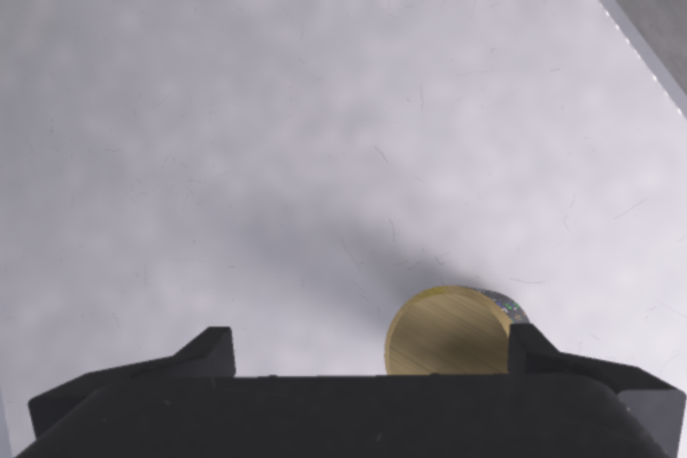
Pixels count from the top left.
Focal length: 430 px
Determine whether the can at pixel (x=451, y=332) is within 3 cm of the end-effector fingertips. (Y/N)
N
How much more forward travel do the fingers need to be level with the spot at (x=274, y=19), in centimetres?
32.3
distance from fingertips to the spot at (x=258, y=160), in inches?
12.0
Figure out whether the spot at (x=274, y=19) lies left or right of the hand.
left
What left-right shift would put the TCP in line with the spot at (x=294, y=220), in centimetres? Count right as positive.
-8.2
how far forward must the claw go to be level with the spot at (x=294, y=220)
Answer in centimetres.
24.2
